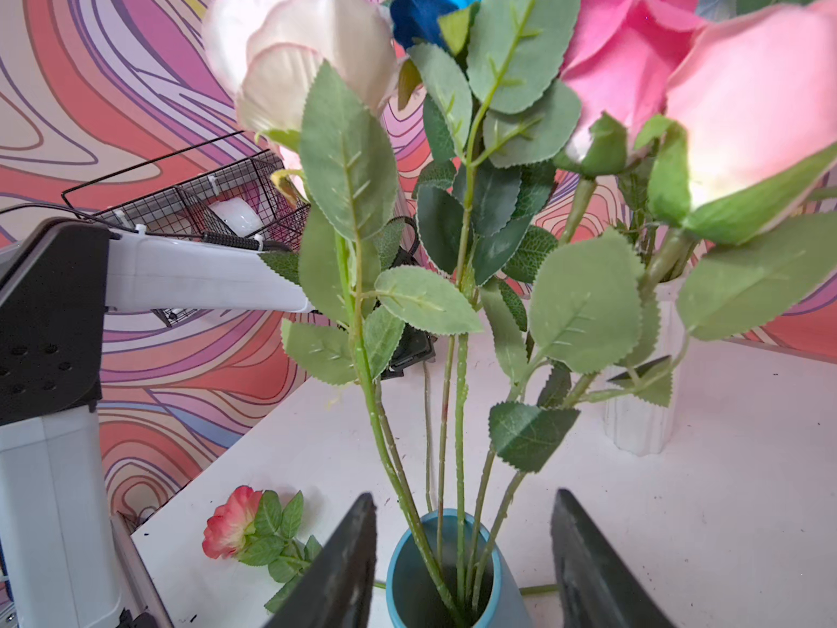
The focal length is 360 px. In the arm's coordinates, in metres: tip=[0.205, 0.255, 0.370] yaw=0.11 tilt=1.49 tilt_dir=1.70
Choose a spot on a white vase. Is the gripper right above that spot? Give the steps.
White vase: at (639, 423)
Where the gripper would land: below the picture
Offset right in the picture ≈ 0.164 m
Offset up in the picture ≈ 0.258 m
Picture right, in the arm's axes = (cos(yaw), sin(yaw)) = (cos(0.11), sin(0.11)) = (0.994, 0.110)
Picture up, in the arm's axes = (-sin(yaw), cos(yaw)) = (-0.110, 0.994)
Move = offset right · picture right + offset up · picture up = 0.164 · (0.994, 0.110) + 0.258 · (-0.110, 0.994) = (0.135, 0.274) m
New position = tip + move = (0.205, 0.255) + (0.135, 0.274) = (0.340, 0.529) m
Length of the move = √(0.135² + 0.274²) = 0.305 m
Lined up (within 0.02 m)? 0.305 ≥ 0.02, so no
